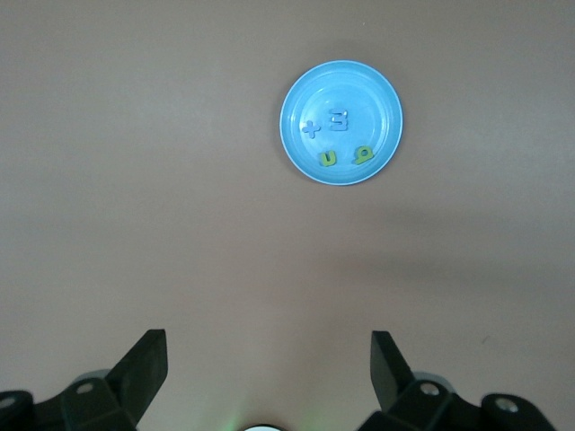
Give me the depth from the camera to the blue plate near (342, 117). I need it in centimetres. 58.2 cm
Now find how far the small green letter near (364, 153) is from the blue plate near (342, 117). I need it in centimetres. 7.0 cm
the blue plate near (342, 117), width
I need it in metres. 0.197 m
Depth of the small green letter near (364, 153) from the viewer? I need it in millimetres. 590 mm
